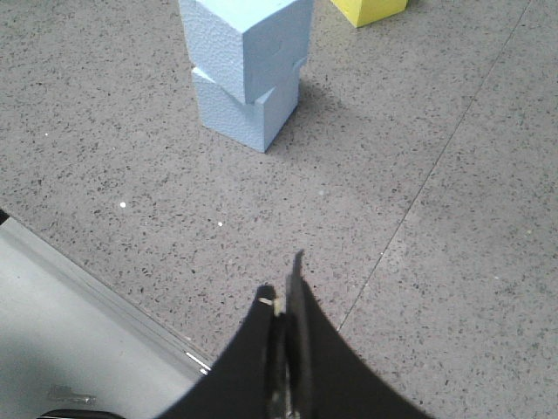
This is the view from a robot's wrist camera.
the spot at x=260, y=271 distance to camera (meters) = 0.295
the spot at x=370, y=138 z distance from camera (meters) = 0.356
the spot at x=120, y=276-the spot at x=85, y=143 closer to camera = spot at x=120, y=276
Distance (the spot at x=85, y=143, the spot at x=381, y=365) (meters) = 0.272
